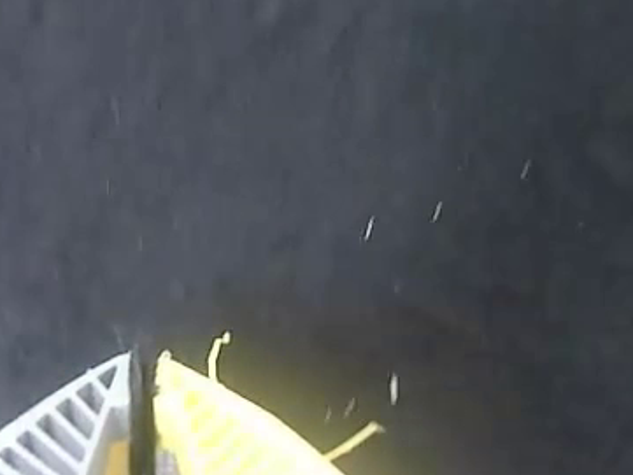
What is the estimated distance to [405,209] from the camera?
0.163 metres

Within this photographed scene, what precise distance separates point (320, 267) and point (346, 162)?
0.071 feet

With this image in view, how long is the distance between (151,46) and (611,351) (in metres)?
0.111

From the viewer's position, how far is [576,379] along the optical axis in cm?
16.7

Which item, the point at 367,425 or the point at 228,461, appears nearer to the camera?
the point at 228,461

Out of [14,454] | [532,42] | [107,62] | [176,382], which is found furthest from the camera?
[532,42]

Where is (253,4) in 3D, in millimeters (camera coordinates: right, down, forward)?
(-13, -47, 161)

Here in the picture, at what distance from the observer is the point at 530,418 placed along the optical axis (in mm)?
164

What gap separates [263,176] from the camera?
0.518 ft

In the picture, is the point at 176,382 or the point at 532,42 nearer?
the point at 176,382

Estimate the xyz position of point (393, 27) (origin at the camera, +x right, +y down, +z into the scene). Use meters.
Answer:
(0.015, -0.042, 0.166)

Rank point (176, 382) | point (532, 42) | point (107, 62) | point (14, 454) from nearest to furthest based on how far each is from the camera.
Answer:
point (14, 454) → point (176, 382) → point (107, 62) → point (532, 42)

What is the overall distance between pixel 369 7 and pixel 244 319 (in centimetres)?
6.8

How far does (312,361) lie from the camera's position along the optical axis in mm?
156

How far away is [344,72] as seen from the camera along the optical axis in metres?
0.163

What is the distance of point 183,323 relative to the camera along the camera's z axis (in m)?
0.151

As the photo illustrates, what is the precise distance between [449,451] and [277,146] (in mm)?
69

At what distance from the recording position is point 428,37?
16.7 cm

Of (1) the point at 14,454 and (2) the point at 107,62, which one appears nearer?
(1) the point at 14,454

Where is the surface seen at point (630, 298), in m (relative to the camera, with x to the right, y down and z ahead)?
(0.064, 0.013, 0.172)

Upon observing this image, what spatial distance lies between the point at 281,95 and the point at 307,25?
1.5 centimetres

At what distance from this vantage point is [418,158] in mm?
165

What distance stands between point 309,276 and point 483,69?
0.056 m
